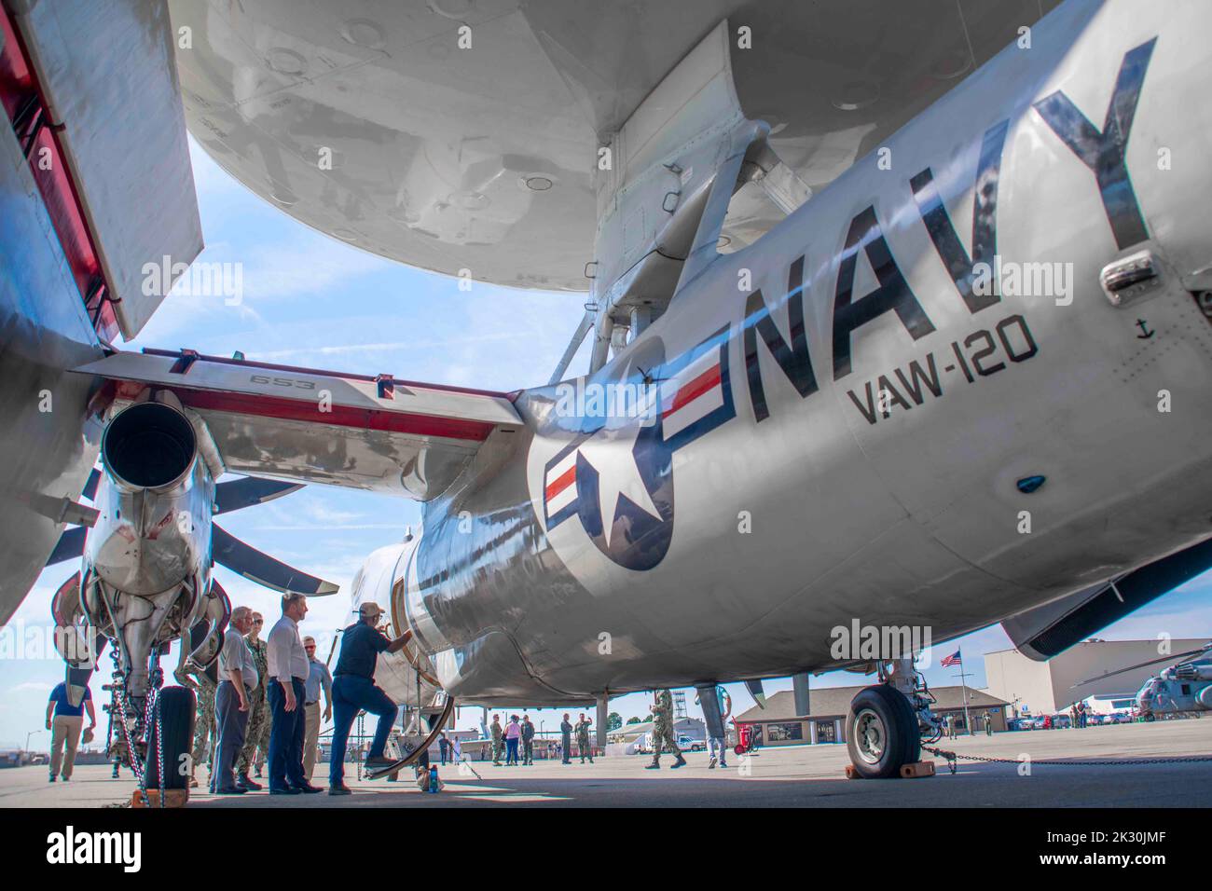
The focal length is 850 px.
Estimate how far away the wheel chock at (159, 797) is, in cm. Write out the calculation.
Endpoints: (130, 798), (189, 798)
True size ~ 34.3 cm
Size in pixels = 189 - 130 = 59 px
Distance from the camera = focal length * true size / size in pixels = 850 * 34.3 / 59 = 494.2 cm
